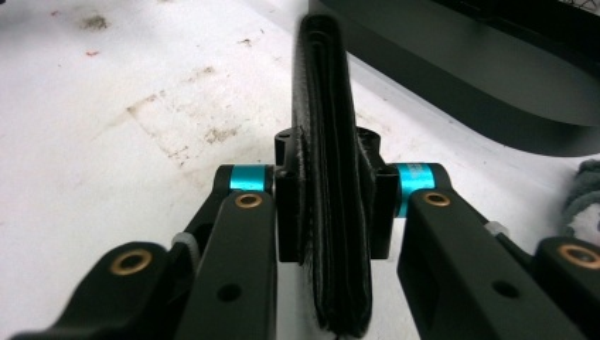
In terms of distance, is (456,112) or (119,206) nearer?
(119,206)

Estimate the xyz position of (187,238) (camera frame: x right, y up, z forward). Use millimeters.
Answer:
(-26, -16, 72)

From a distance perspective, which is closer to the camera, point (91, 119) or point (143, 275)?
point (143, 275)

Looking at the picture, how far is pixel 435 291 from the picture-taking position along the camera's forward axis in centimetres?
6.4

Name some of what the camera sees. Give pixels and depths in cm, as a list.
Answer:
- black folded wallet (333, 142): 9.2 cm

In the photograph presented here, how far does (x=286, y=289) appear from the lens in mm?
151

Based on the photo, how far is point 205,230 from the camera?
7.8 centimetres

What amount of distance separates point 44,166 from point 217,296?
0.215 metres

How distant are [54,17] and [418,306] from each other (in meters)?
0.412

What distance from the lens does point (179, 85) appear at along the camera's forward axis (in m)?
0.246

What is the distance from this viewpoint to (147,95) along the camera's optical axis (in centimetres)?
24.0

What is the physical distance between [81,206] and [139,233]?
4.4 centimetres

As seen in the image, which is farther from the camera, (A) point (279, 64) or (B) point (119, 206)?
(A) point (279, 64)

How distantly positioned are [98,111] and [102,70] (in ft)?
0.174

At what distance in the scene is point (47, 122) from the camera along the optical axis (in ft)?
0.734

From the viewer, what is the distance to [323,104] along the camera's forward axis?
0.312 ft

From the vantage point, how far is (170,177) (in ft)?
0.634

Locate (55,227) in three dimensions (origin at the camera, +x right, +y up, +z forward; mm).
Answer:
(-139, -33, 174)
